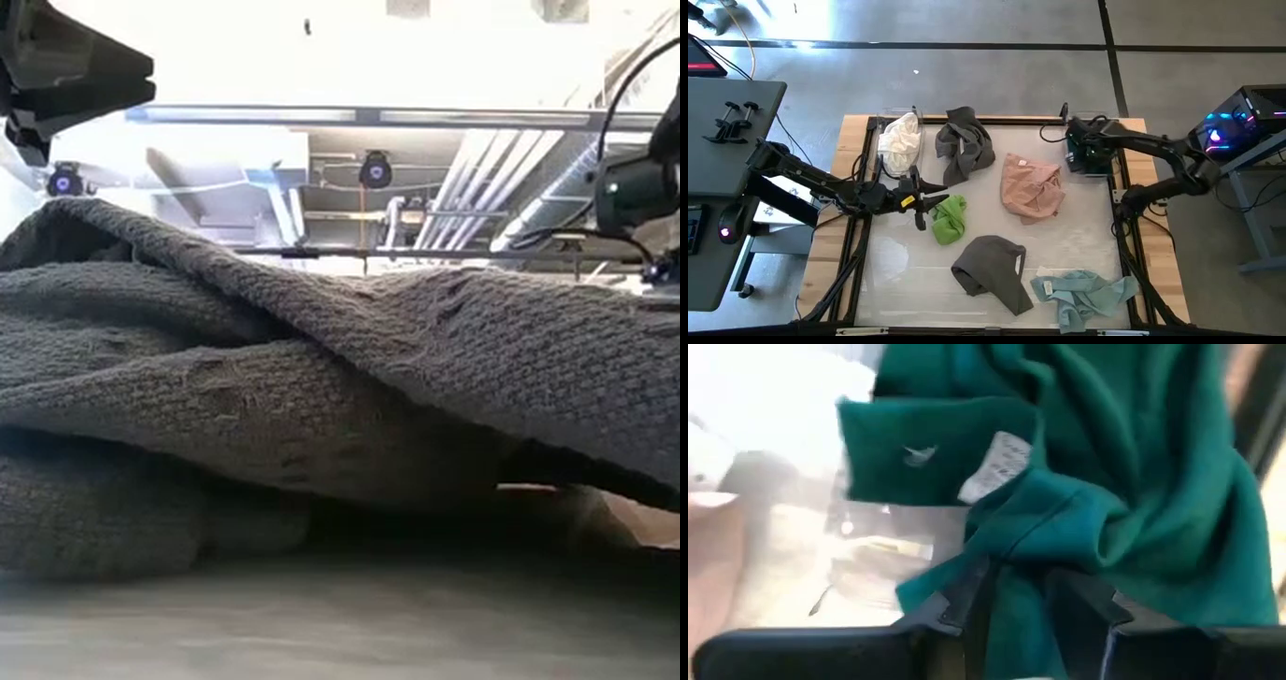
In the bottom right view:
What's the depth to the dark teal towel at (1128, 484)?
The dark teal towel at (1128, 484) is at a depth of 11.4 centimetres.
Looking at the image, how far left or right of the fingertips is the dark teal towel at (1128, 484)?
Relative to the jaws, the side-to-side position of the dark teal towel at (1128, 484) is 4.1 centimetres right.
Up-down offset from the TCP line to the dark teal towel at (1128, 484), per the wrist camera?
Measured in the wrist cam image, the dark teal towel at (1128, 484)'s vertical distance from the end effector's aim line is 2.6 centimetres up.
